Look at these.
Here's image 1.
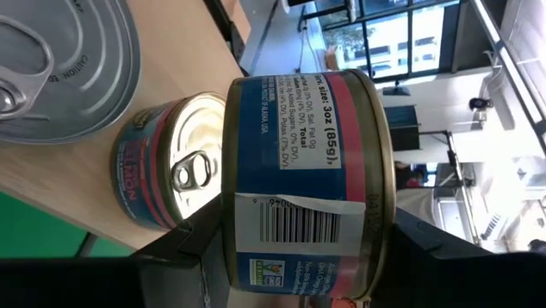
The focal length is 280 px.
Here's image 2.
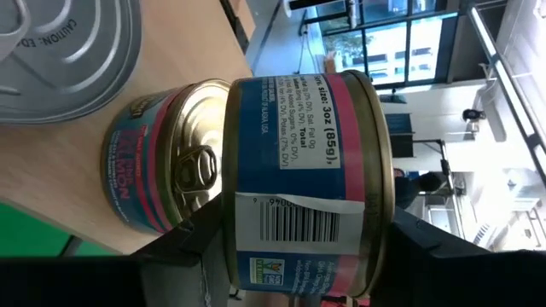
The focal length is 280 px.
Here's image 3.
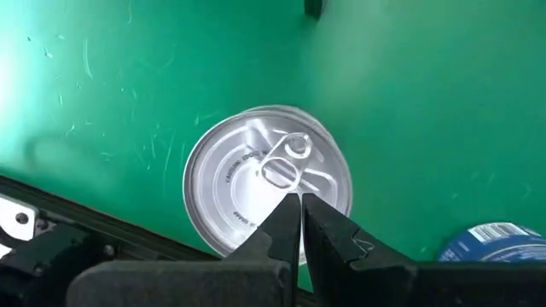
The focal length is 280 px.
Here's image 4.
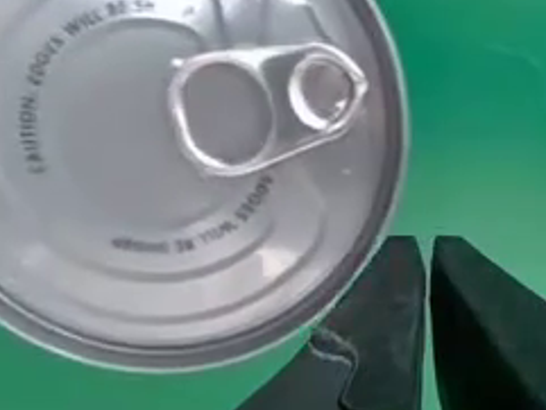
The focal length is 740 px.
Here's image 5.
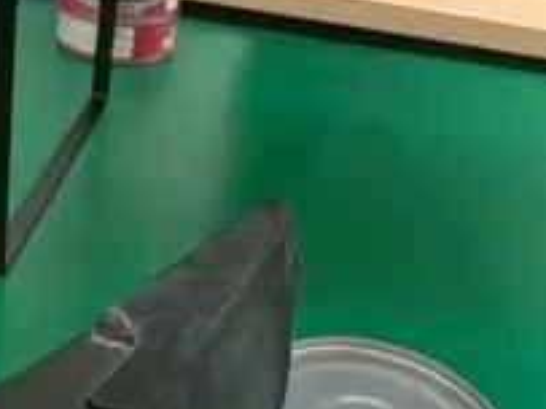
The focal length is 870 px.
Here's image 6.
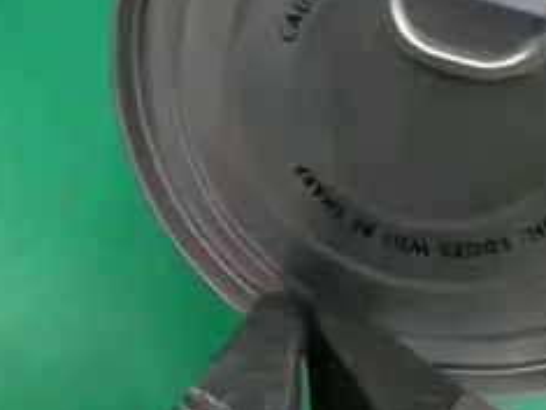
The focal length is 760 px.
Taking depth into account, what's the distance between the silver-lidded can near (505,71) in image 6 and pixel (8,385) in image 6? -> 12 centimetres
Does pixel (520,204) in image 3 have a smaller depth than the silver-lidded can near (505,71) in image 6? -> No
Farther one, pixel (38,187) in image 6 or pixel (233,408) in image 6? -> Pixel (38,187) in image 6
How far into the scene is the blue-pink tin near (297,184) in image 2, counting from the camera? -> 8 centimetres
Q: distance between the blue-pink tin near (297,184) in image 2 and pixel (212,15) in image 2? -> 19 centimetres
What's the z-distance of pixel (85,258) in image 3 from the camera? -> 20 centimetres
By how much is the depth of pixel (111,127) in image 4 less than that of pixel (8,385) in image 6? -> 3 centimetres
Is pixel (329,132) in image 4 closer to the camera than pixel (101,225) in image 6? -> Yes
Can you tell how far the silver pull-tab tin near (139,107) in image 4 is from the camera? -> 14 centimetres
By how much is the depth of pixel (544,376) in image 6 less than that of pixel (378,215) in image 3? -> 8 centimetres
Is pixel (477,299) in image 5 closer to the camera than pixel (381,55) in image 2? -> Yes
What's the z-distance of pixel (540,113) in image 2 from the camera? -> 285 centimetres
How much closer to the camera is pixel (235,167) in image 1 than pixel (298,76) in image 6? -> 5 centimetres
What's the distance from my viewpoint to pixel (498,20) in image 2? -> 348 centimetres
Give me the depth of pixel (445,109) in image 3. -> 18 centimetres
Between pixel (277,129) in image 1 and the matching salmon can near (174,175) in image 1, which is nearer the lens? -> Pixel (277,129) in image 1
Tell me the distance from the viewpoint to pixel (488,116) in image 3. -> 18 centimetres
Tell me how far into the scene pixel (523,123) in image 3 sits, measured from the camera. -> 18 centimetres
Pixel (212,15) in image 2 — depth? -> 22 centimetres
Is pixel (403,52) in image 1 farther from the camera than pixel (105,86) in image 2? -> Yes
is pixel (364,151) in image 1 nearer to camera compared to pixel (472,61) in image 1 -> Yes
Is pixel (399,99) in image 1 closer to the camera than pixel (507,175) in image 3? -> No
